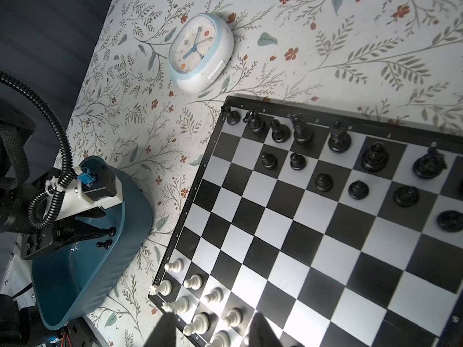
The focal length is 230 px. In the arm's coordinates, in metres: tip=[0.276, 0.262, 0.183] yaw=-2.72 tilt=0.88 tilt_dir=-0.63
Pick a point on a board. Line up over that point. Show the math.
Board: at (356, 244)
Spot straight below the gripper: (292, 287)
Error right in the picture: about 0.060 m
Error up in the picture: about 0.036 m
Picture right, in the arm's axes = (cos(yaw), sin(yaw)) = (cos(-2.72), sin(-2.72)) = (-0.912, -0.409)
Picture up, in the arm's axes = (-sin(yaw), cos(yaw)) = (0.409, -0.912)
Move = error right * picture right + error up * picture up = 0.060 * (-0.912, -0.409) + 0.036 * (0.409, -0.912) = (-0.040, -0.057) m
New position = tip + move = (0.276, 0.262) + (-0.040, -0.057) = (0.236, 0.205) m
Length of the move = sqrt((-0.040)^2 + (-0.057)^2) = 0.070 m
Already lined up (within 0.02 m)? 0.070 >= 0.02, so no
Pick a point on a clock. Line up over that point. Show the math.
Clock: at (200, 52)
Spot straight below the gripper: (292, 287)
Error right in the picture: about -0.094 m
Error up in the picture: about 0.296 m
Picture right, in the arm's axes = (cos(yaw), sin(yaw)) = (cos(-2.72), sin(-2.72)) = (-0.912, -0.409)
Picture up, in the arm's axes = (-sin(yaw), cos(yaw)) = (0.409, -0.912)
Move = error right * picture right + error up * picture up = -0.094 * (-0.912, -0.409) + 0.296 * (0.409, -0.912) = (0.207, -0.232) m
New position = tip + move = (0.276, 0.262) + (0.207, -0.232) = (0.483, 0.030) m
Length of the move = sqrt(0.207^2 + (-0.232)^2) = 0.311 m
Already lined up (within 0.02 m)? 0.311 >= 0.02, so no
